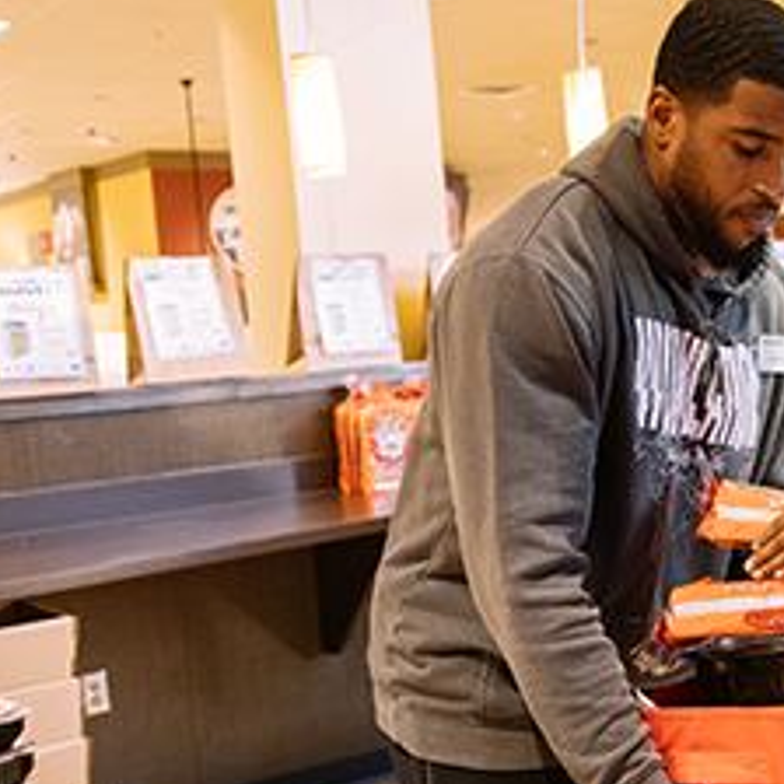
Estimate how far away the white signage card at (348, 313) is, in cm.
414.8
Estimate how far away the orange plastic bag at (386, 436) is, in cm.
385.7
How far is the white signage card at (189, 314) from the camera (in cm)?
377.7
